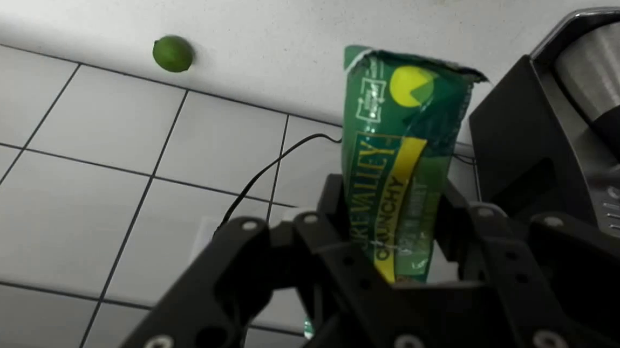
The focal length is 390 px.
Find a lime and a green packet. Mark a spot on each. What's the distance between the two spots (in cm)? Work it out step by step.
Lime: at (174, 53), depth ≈ 65.2 cm
Green packet: at (401, 164), depth ≈ 13.4 cm
Gap in the image plane ≈ 30.8 cm
Depth gap = 65.2 − 13.4 = 51.8 cm
Total distance = √(gap in the image plane² + depth gap²) = √(30.8² + 51.8²) = 60.3 cm
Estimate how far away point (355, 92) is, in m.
0.130
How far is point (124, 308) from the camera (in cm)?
54.1
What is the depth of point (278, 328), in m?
0.576
